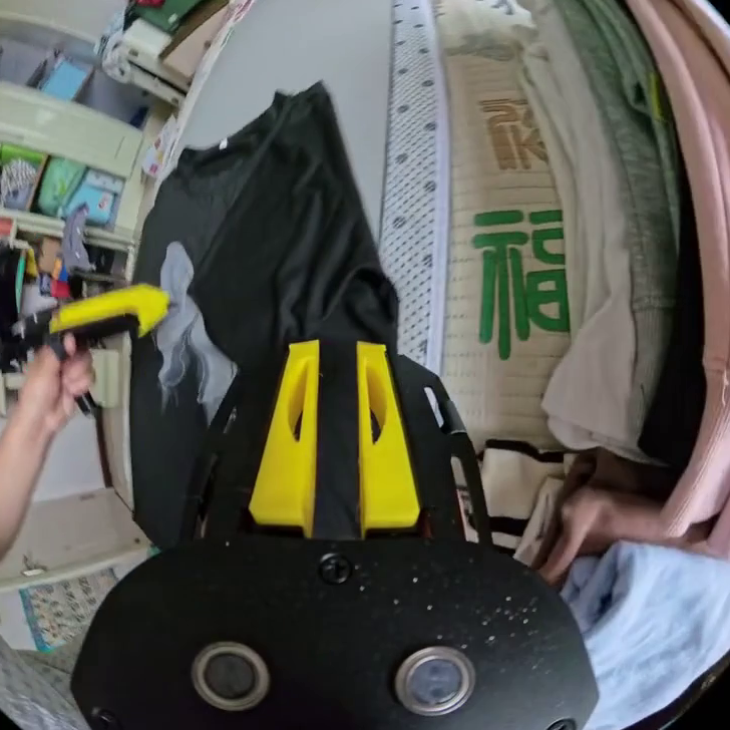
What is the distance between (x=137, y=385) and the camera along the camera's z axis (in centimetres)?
41.6

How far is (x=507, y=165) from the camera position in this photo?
0.18 m

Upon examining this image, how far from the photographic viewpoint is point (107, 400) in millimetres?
1505

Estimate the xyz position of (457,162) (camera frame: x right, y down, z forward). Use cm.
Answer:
(8.1, -16.6, 19.3)

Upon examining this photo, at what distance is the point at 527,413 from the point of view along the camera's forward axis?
0.18 metres

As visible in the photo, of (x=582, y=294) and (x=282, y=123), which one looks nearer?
(x=582, y=294)

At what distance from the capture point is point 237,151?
29.3 cm

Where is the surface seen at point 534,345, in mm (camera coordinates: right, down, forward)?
(120, -13, 180)

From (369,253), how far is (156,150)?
1.96 m

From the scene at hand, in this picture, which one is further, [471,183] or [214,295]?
[214,295]

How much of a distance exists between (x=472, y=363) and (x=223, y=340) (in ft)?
0.82

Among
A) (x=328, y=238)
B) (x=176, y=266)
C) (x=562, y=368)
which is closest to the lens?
(x=562, y=368)

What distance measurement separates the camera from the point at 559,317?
0.17 metres

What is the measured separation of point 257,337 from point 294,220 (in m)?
0.12

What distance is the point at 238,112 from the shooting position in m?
0.31

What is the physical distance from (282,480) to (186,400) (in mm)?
351

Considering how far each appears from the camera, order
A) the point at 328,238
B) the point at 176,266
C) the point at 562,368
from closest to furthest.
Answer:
the point at 562,368 < the point at 328,238 < the point at 176,266

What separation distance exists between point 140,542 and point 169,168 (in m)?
2.36

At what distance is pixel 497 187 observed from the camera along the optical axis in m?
0.18

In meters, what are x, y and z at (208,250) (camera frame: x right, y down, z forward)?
(-0.201, -0.148, 0.310)

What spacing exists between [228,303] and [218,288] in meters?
0.03

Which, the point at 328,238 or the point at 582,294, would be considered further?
the point at 328,238

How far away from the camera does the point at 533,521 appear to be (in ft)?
0.50
